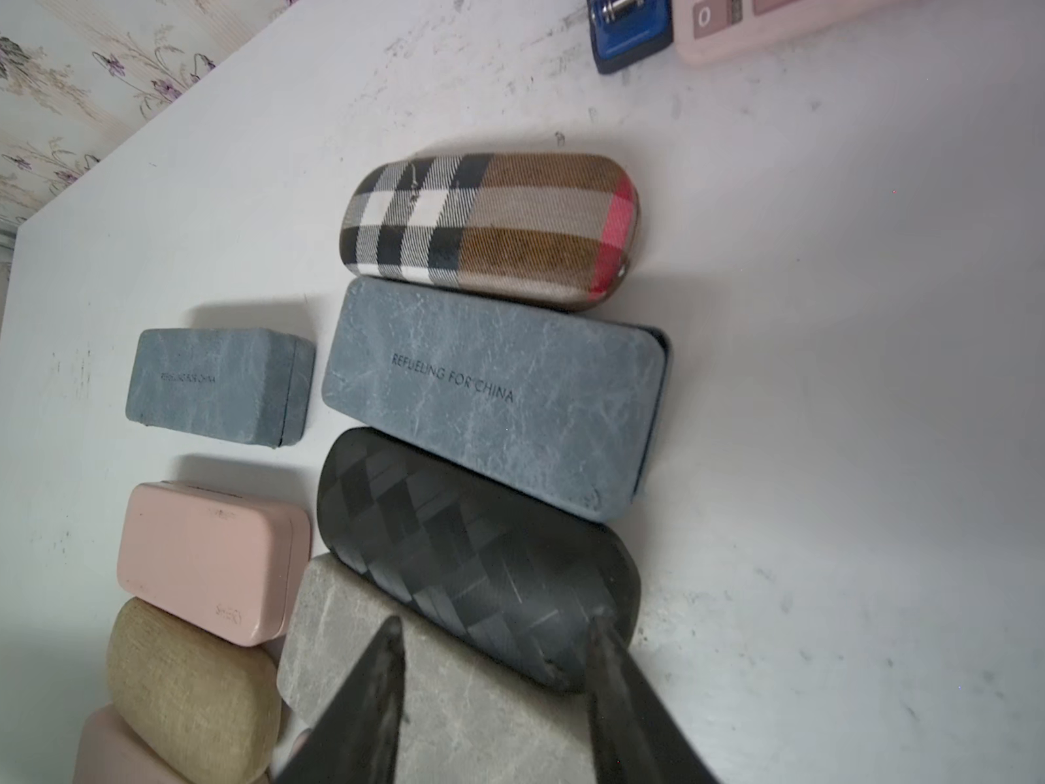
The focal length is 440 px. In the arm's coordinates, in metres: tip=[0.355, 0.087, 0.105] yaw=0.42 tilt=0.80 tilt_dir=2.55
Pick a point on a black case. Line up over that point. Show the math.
Black case: at (466, 542)
Where the gripper would land: (572, 583)
Error right in the picture: about -0.042 m
Error up in the picture: about 0.010 m
Picture right, in the arm's axes = (cos(yaw), sin(yaw)) = (cos(0.42), sin(0.42)) = (0.913, 0.408)
Picture up, in the arm's axes = (-sin(yaw), cos(yaw)) = (-0.408, 0.913)
Move = error right * picture right + error up * picture up = -0.042 * (0.913, 0.408) + 0.010 * (-0.408, 0.913) = (-0.042, -0.008) m
Target = tip + move = (0.355, 0.087) + (-0.042, -0.008) = (0.313, 0.079) m
Length of the move = sqrt((-0.042)^2 + (-0.008)^2) = 0.043 m
Lined up before moving (within 0.02 m)? 0.043 >= 0.02, so no
